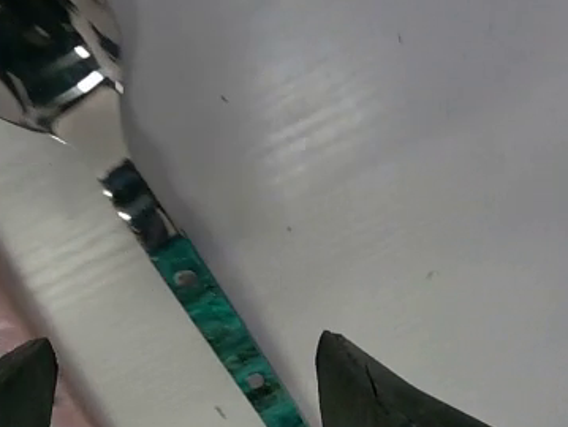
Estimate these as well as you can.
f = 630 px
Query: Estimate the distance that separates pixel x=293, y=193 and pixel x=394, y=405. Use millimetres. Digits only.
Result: 96
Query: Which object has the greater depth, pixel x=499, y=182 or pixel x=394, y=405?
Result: pixel x=499, y=182
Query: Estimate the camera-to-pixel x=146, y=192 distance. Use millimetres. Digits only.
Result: 168
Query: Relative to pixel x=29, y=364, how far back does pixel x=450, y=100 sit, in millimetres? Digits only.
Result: 65
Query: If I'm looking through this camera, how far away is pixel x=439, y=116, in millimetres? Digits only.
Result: 186
